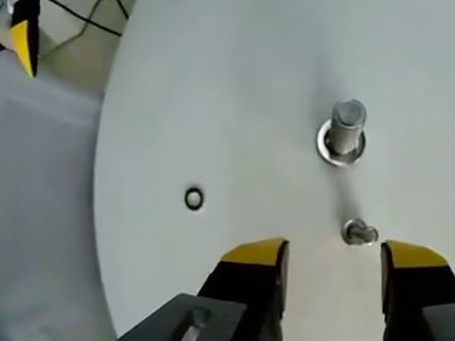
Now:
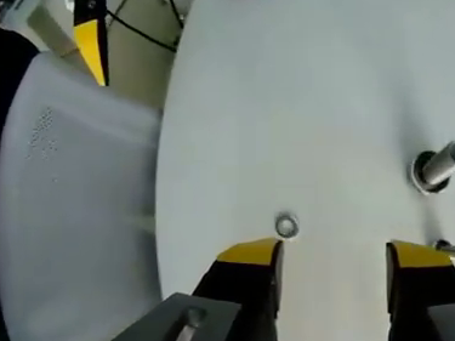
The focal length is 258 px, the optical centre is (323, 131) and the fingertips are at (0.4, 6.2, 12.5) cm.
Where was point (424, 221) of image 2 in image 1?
[337, 199]
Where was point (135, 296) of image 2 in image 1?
[79, 275]
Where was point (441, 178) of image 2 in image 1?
[350, 147]
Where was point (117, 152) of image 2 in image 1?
[63, 136]
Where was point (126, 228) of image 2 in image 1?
[71, 207]
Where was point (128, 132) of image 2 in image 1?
[76, 117]
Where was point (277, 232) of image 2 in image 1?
[186, 205]
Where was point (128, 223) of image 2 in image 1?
[72, 202]
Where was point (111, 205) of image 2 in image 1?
[58, 185]
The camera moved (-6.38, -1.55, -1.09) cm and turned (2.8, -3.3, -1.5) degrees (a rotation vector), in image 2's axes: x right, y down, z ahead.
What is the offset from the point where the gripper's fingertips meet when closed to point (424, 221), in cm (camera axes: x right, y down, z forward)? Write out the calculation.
In image 1: (337, 199)
Lens distortion: too large to triangulate
Depth ≈ 19.5 cm
Right of the camera ≈ 8.4 cm
Down from the camera ≈ 7.5 cm
From the fingertips = (right, down, depth) - fingertips = (8.4, 7.5, 19.5) - (0.4, 6.2, 12.5) = (8.0, 1.3, 7.0) cm
Would closing now pinch that exact spot? no
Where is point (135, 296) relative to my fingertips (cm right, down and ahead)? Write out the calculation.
In image 1: (79, 275)
Lens distortion: too large to triangulate
Depth ≈ 16.2 cm
Right of the camera ≈ -18.5 cm
Down from the camera ≈ 16.2 cm
From the fingertips = (right, down, depth) - fingertips = (-18.5, 16.2, 16.2) - (0.4, 6.2, 12.5) = (-18.9, 10.0, 3.7) cm
Would closing now pinch that exact spot? no
